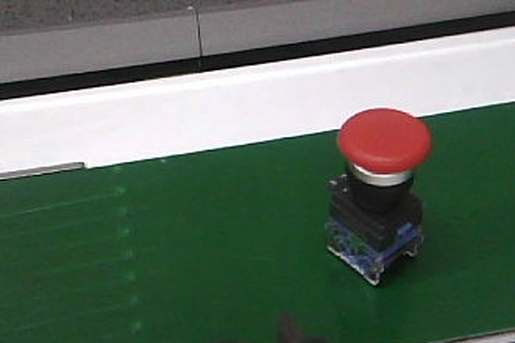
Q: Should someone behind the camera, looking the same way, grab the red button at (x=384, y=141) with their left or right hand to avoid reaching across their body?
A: right
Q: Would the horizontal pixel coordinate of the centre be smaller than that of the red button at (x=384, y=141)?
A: yes
